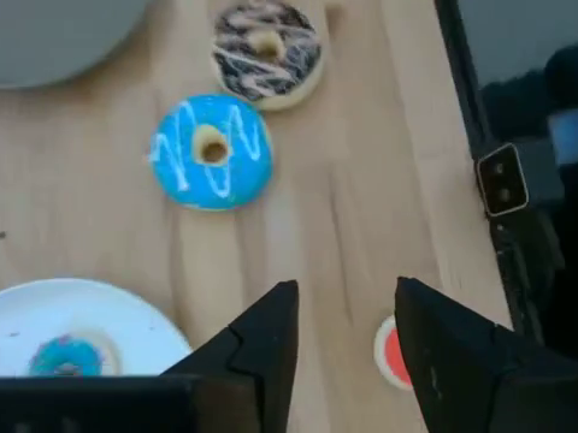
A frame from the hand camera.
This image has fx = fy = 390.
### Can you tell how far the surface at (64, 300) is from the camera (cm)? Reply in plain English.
It's about 25.9 centimeters away.

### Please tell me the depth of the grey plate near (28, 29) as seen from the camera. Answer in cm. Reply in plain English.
Maybe 29.6 centimeters.

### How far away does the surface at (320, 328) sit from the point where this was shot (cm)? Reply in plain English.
Approximately 26.2 centimeters.

